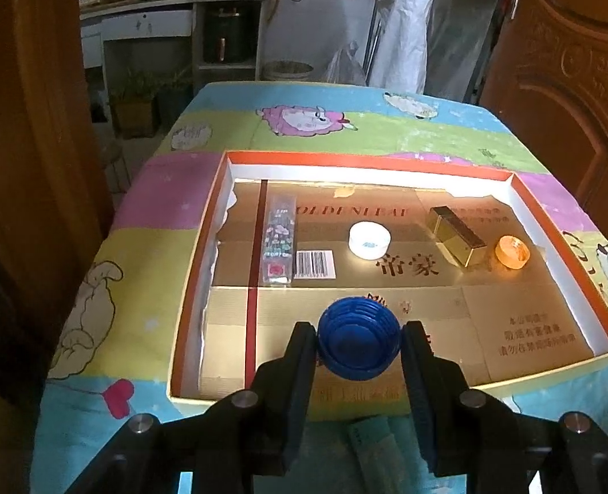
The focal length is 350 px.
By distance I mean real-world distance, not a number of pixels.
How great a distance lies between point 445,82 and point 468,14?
367 millimetres

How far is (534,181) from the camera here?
1.271ft

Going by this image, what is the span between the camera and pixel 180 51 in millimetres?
1543

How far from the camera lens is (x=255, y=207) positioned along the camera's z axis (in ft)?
0.981

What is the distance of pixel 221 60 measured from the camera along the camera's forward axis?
1.541 meters

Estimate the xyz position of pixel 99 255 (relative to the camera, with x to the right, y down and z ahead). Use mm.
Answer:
(-165, 7, 248)

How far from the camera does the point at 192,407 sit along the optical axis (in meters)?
0.151

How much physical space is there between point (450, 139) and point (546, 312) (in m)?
0.301

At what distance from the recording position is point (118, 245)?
0.835ft

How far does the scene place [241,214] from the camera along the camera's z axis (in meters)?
0.291

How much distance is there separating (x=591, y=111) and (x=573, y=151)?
11.1 centimetres

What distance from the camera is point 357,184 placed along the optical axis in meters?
0.330

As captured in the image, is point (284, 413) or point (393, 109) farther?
point (393, 109)

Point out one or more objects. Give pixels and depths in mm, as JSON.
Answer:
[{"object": "gold box floor", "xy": [273, 328], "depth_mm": 212}]

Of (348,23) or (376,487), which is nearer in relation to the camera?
(376,487)

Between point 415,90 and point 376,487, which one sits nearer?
point 376,487

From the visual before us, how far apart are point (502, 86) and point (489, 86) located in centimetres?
9.9

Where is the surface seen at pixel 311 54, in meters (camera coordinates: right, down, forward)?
(0.011, -1.147, 1.886)
